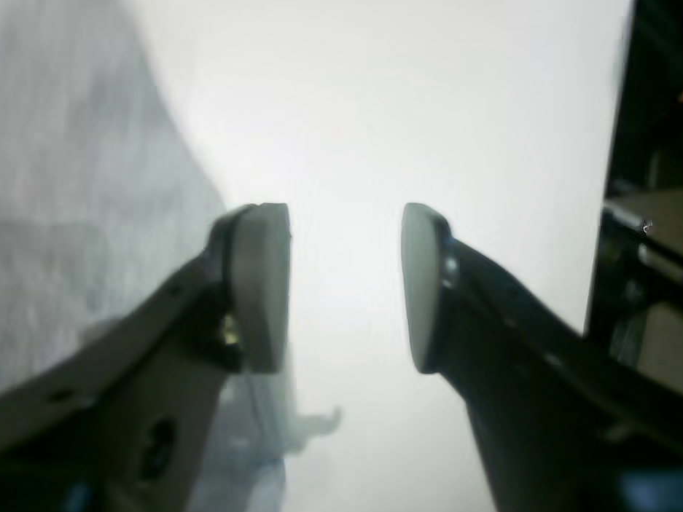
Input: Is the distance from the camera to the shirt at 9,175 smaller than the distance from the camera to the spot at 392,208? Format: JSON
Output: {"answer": true}
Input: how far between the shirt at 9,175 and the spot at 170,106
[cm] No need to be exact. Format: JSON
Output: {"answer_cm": 8}
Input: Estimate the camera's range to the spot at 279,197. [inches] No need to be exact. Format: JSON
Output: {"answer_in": 9}
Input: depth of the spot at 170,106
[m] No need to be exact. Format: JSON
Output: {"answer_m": 0.21}
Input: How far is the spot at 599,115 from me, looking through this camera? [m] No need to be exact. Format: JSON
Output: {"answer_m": 0.37}
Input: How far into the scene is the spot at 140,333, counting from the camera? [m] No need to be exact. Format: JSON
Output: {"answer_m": 0.07}
